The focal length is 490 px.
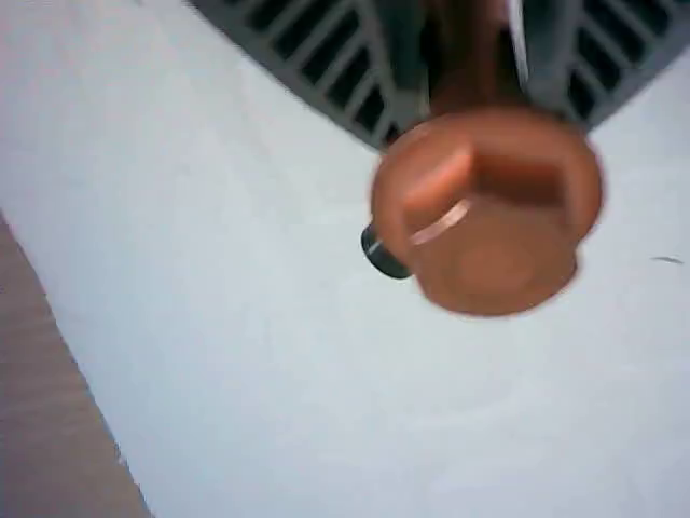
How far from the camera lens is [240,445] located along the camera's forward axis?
22.9cm

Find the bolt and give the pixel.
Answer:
(486, 204)

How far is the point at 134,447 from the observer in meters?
0.214

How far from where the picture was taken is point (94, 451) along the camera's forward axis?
0.695ft
